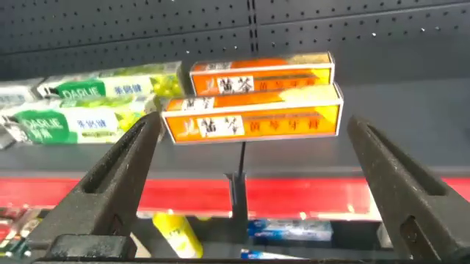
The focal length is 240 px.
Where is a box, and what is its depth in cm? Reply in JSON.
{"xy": [302, 70], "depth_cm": 29.8}
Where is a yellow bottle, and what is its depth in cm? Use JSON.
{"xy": [172, 224], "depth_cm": 44.0}
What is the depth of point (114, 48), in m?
0.48
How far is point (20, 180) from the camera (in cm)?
28.3
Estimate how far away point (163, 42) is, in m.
0.46
